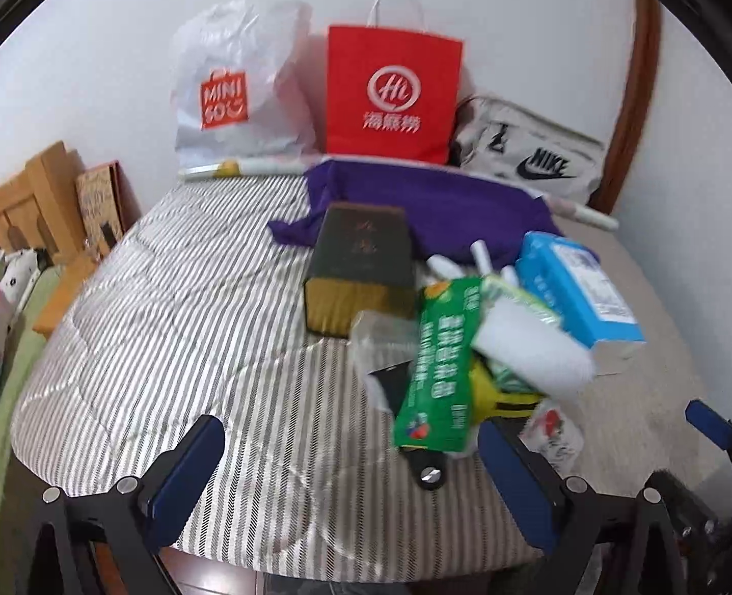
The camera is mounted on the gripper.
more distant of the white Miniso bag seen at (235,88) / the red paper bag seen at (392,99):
red paper bag
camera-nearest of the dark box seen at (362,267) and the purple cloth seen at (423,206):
dark box
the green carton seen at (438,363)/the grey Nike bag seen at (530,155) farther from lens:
grey Nike bag
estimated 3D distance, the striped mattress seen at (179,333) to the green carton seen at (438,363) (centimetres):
21.6
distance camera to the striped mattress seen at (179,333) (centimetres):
23.8
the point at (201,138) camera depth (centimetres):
43.1
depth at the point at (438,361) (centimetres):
20.2
